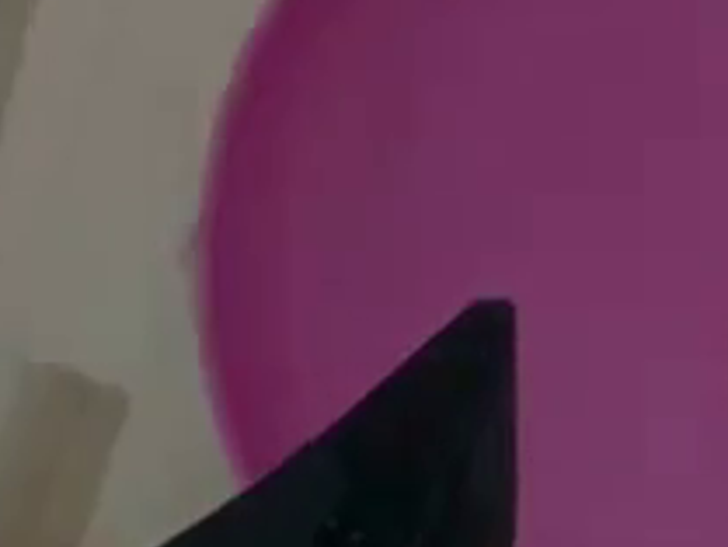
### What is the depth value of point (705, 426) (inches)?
8.2 inches.

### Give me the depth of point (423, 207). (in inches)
8.3 inches.

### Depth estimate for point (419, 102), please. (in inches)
8.1 inches.

